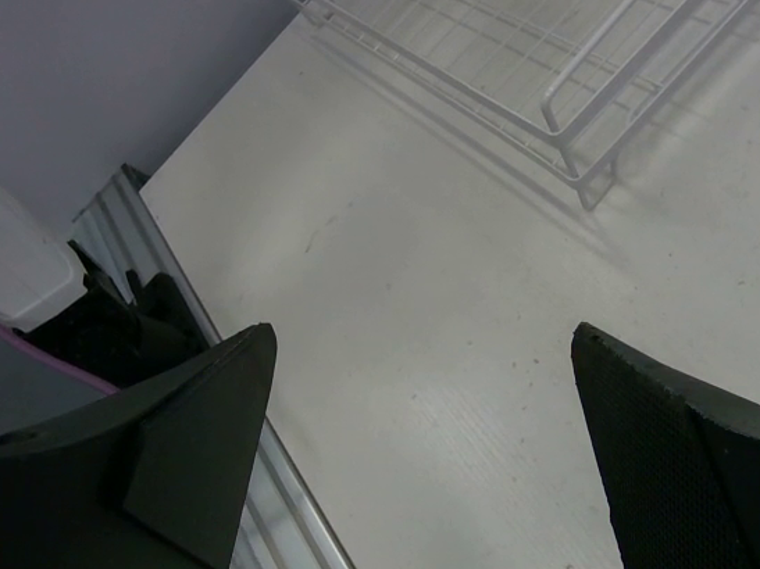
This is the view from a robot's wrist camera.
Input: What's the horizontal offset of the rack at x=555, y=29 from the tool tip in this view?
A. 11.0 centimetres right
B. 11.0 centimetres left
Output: A
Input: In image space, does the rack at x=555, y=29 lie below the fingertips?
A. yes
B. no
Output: B
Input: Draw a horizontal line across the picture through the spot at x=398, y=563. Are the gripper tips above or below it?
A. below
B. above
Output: B
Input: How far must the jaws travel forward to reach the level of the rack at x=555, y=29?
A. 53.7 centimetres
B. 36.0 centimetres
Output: B
